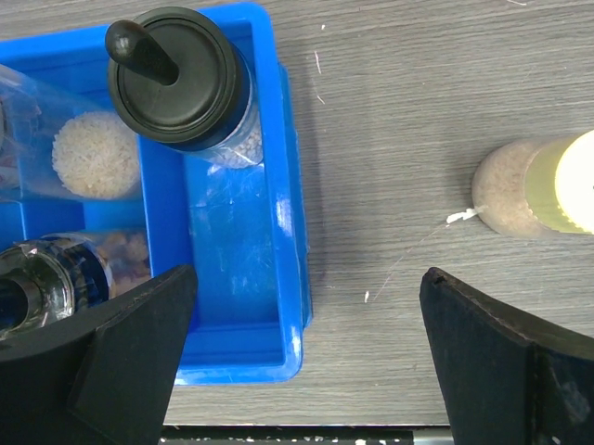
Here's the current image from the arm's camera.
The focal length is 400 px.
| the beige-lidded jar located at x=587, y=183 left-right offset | right 4.7 in |
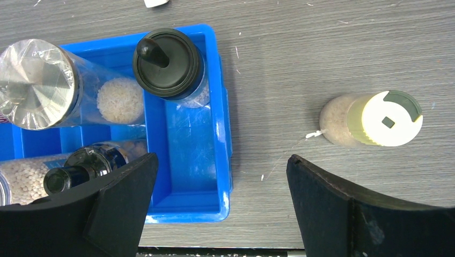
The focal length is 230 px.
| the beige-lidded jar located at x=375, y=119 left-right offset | right 5.0 in |
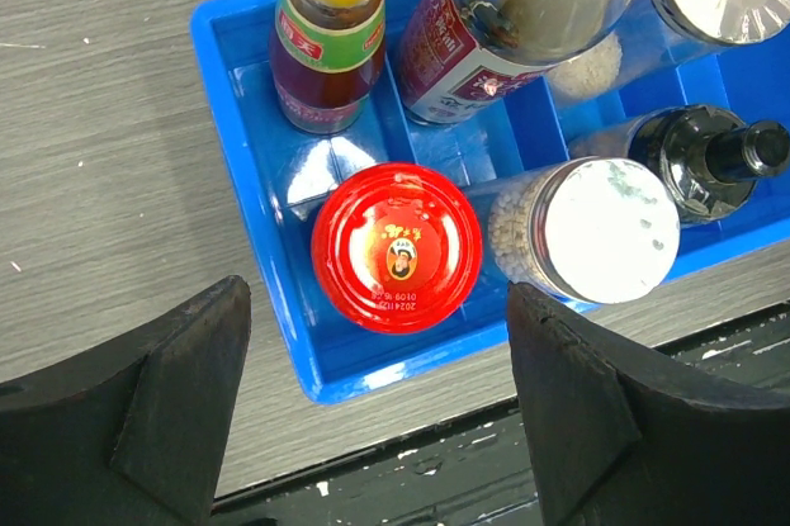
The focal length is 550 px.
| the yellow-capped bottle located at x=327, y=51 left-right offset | left 0.7 in |
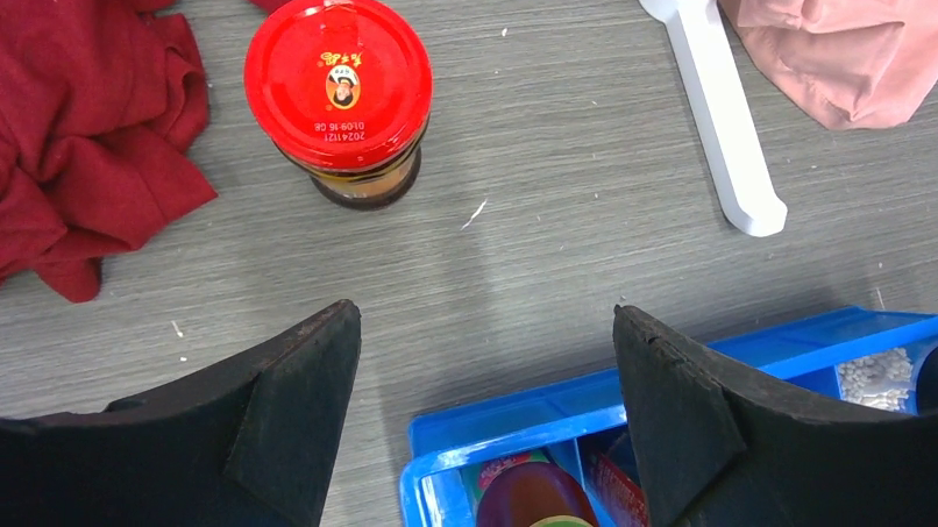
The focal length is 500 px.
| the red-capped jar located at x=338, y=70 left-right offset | left 2.1 in |
